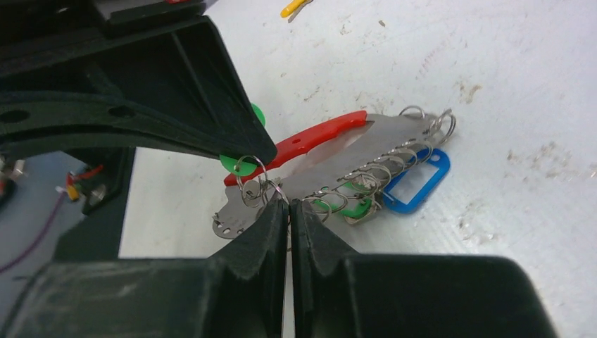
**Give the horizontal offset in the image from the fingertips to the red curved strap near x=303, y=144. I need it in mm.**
It comes to 8 mm to the right.

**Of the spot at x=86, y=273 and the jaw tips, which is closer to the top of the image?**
The jaw tips are closer to the top edge than the spot at x=86, y=273.

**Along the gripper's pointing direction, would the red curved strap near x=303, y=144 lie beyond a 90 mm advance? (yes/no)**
No.

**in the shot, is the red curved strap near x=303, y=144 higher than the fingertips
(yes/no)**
Yes.

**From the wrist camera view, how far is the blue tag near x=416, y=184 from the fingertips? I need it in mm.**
Approximately 84 mm.

